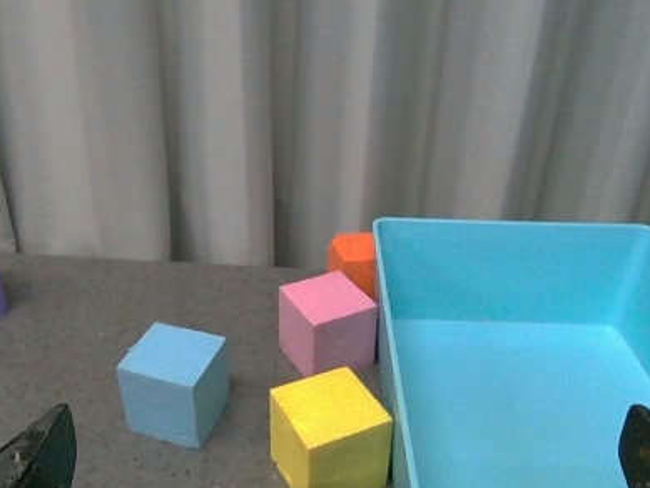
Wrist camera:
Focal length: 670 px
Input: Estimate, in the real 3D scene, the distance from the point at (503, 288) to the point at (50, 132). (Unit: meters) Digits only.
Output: 0.461
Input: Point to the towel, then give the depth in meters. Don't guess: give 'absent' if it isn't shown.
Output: absent
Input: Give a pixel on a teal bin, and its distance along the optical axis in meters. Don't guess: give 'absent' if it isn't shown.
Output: (547, 427), 0.504 meters
